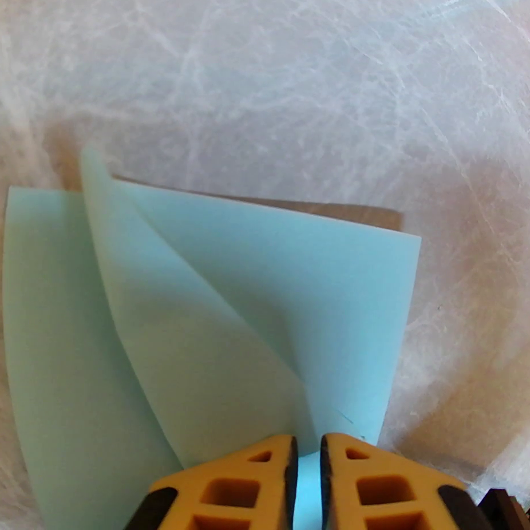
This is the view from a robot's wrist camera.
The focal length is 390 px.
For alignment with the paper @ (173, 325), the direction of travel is left.
